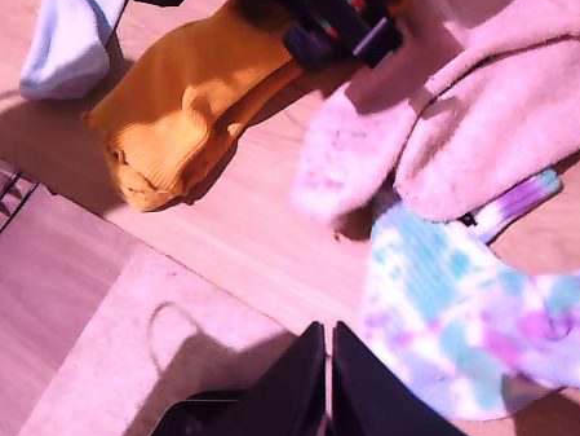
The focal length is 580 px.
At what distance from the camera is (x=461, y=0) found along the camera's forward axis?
317 millimetres

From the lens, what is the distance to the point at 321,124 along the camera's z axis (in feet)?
1.03

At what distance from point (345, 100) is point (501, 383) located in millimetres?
163

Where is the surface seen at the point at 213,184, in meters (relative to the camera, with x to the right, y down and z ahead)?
(-0.044, -0.019, 0.339)

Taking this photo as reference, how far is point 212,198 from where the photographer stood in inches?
13.23

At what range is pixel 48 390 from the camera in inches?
48.28

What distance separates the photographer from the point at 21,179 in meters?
1.46

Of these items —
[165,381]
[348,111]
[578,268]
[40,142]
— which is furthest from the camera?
[165,381]

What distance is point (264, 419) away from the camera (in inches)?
3.46

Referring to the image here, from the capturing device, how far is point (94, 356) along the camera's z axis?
48.12 inches

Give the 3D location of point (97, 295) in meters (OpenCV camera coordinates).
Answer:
(-0.421, 0.170, 1.309)

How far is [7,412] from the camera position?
50.28 inches

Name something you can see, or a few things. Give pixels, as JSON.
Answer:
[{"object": "tie-dye sock", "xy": [504, 317]}]

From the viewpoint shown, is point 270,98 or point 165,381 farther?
point 165,381

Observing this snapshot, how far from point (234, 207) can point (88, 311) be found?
1074 millimetres

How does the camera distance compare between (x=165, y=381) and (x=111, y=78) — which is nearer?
(x=111, y=78)

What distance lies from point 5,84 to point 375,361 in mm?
391

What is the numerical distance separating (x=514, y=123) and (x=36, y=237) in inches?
53.00
